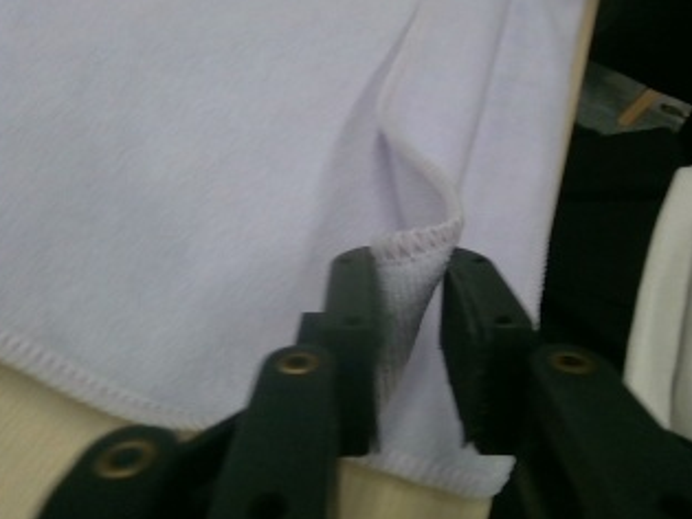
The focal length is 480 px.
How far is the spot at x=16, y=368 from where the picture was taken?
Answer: about 12.2cm
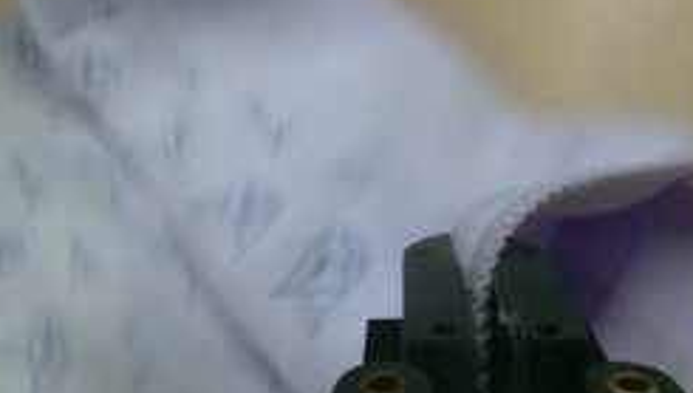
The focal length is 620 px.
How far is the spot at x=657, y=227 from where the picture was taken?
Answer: about 15.4cm
